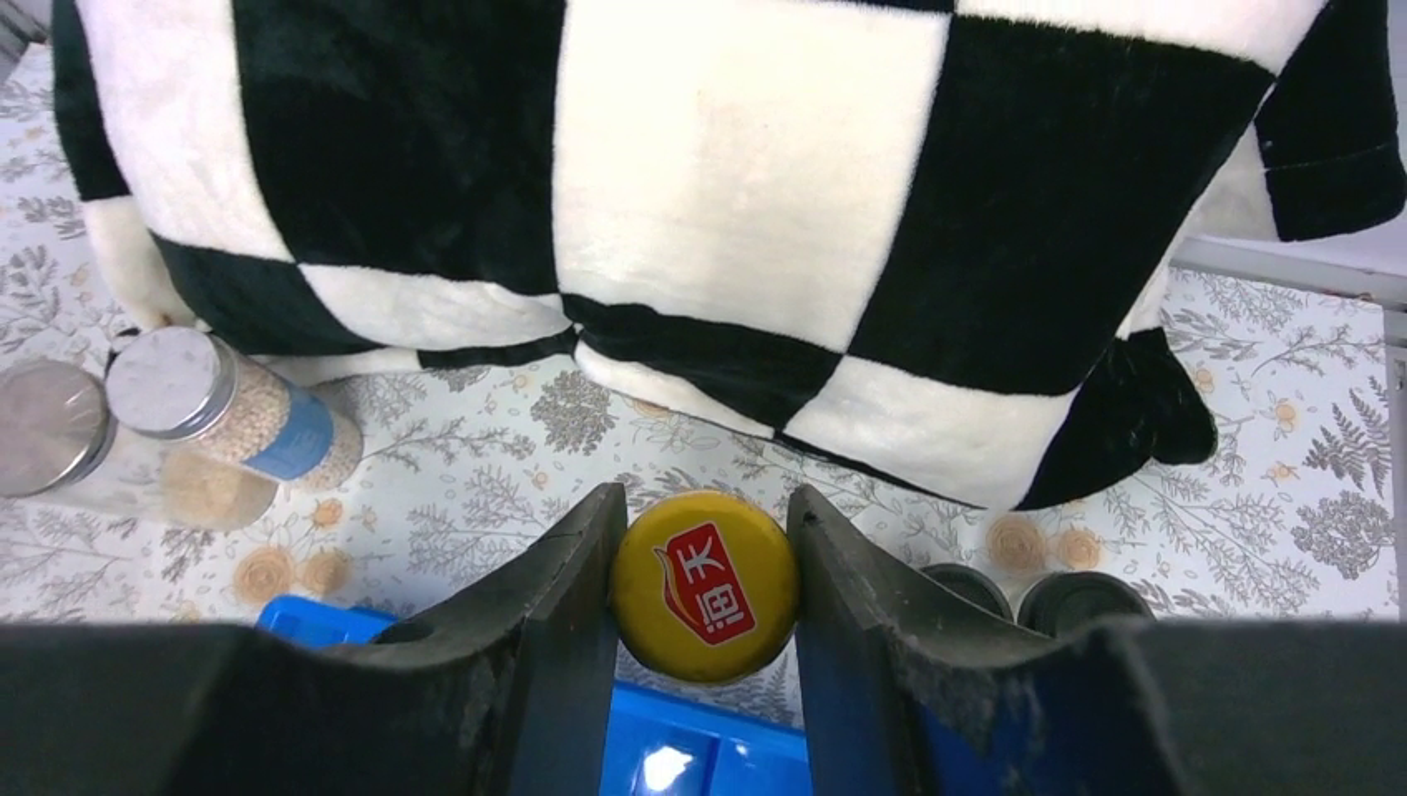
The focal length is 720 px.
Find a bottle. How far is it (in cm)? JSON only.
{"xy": [198, 397], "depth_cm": 34.7}
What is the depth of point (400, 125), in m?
0.317
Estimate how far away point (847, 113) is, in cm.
28.8
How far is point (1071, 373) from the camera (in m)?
0.361
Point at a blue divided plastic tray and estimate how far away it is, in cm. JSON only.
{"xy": [686, 750], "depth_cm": 43.2}
